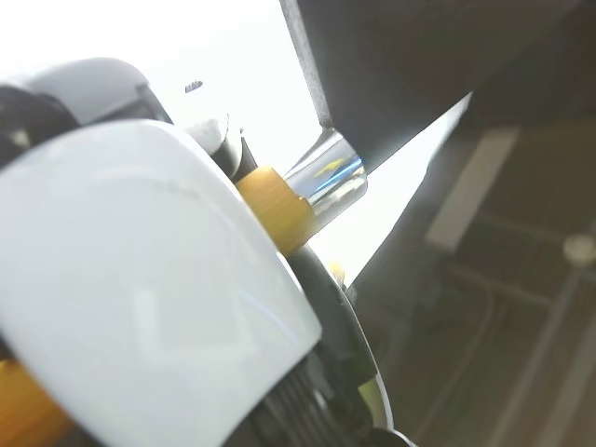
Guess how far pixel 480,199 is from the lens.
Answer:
2095 millimeters, roughly.
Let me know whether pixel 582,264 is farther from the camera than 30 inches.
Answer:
Yes
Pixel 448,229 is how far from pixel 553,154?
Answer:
Roughly 857 millimeters in a straight line.
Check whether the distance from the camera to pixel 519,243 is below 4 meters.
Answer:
Yes
